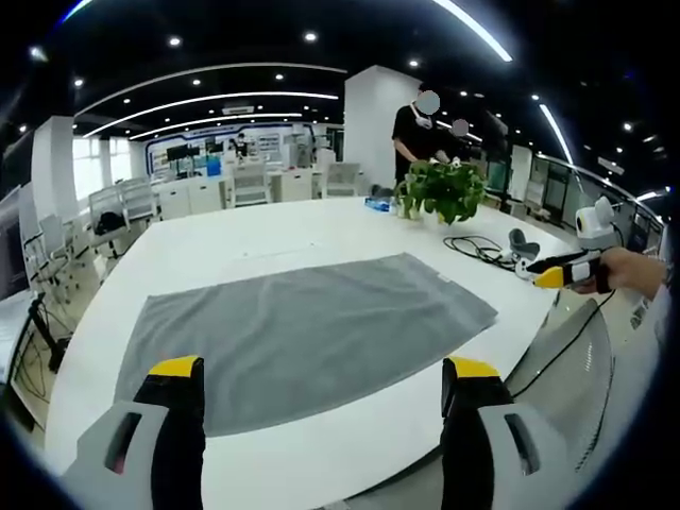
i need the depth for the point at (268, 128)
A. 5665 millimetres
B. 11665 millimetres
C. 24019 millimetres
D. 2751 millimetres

A

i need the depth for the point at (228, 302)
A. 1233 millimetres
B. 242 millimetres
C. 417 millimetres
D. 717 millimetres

C

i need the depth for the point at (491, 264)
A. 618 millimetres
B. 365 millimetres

A

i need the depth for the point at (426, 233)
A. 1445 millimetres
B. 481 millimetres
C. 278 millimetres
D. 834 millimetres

D

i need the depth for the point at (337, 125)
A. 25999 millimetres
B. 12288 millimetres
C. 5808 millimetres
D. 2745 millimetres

C

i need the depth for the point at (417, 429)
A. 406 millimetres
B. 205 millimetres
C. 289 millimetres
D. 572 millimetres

B

